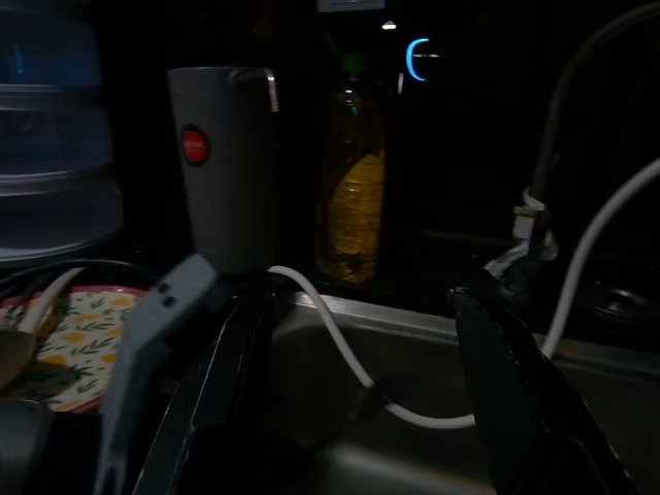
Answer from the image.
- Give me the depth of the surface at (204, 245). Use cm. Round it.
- 51 cm
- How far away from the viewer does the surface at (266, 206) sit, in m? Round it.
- 0.50 m
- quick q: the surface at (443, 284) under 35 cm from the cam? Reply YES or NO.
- NO
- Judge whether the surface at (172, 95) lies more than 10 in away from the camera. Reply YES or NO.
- YES
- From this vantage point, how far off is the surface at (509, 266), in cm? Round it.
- 45 cm
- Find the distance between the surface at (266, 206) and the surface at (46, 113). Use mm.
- 300 mm
